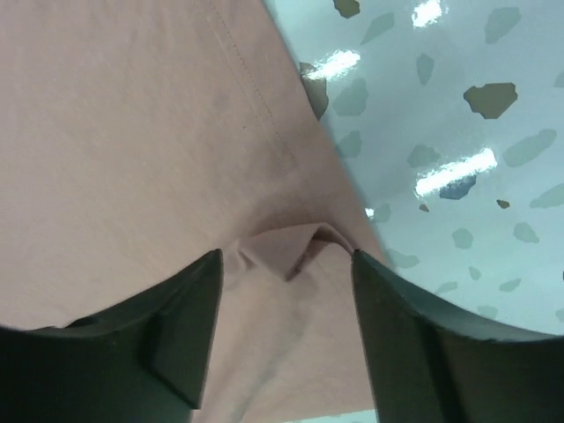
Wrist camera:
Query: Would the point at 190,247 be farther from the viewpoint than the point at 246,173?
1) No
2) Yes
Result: 2
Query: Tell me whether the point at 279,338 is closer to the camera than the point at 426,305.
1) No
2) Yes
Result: 1
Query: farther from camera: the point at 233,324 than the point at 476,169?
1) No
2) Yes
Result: 2
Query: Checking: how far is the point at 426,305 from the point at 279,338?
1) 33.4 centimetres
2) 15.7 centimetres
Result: 2
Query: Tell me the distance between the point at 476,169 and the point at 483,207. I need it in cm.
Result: 1.9 centimetres
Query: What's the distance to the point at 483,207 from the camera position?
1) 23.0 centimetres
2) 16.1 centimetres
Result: 2
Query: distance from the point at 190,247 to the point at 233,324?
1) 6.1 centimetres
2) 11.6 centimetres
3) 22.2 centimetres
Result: 1
